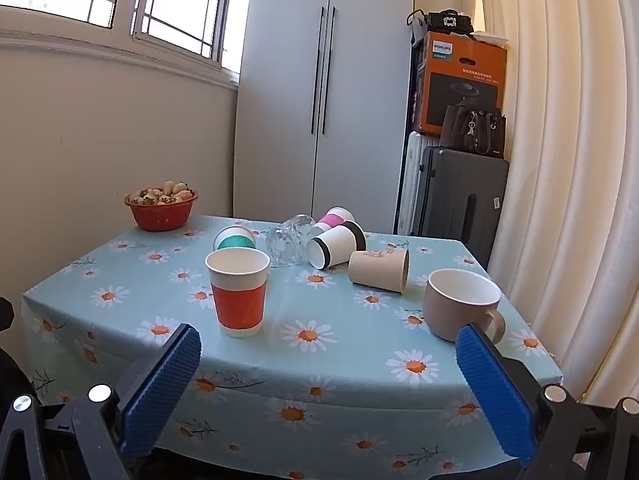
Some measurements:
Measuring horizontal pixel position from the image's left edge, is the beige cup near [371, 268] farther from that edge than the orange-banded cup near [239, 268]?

yes

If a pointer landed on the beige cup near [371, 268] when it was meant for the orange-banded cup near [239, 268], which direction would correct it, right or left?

left

